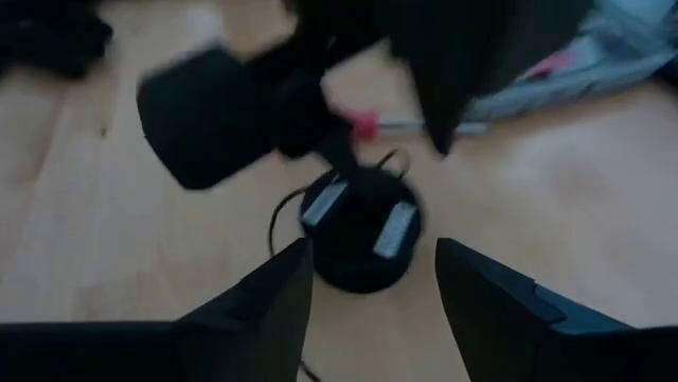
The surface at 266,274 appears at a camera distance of 8 cm.
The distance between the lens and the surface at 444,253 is 9 cm.
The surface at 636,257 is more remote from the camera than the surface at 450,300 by 12 cm.
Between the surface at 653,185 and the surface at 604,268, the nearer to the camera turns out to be the surface at 604,268.
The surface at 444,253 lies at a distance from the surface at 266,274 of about 5 cm.
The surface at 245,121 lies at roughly 11 cm from the camera.
